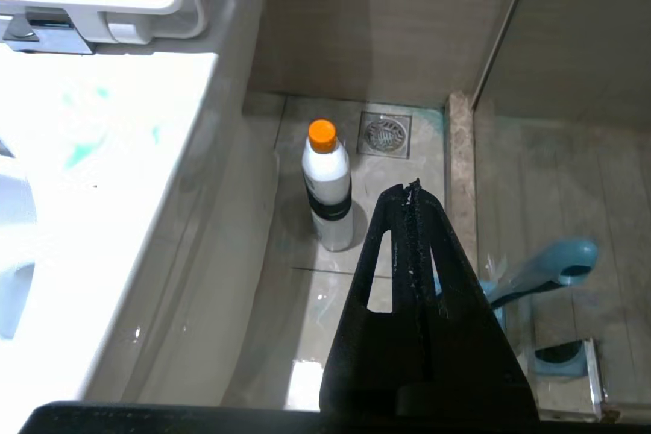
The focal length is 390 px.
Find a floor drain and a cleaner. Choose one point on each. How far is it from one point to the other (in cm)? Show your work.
Floor drain: at (384, 131), depth ≈ 77.5 cm
Cleaner: at (325, 155), depth ≈ 45.4 cm
Offset across the image ≈ 12.7 cm
Depth offset = 77.5 − 45.4 = 32.1 cm
Distance = √(offset across the image² + depth offset²) = √(12.7² + 32.1²) = 34.5 cm
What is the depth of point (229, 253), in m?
0.543
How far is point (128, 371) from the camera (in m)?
0.232
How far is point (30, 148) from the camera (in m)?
0.257
